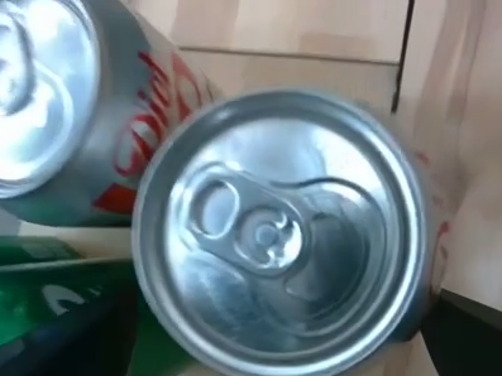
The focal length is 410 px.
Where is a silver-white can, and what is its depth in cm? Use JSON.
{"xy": [291, 227], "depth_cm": 7.4}
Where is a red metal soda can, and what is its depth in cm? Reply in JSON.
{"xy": [60, 88], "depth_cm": 9.1}
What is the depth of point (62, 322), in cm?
8.0
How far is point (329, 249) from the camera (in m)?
0.073
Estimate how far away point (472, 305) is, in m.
0.090
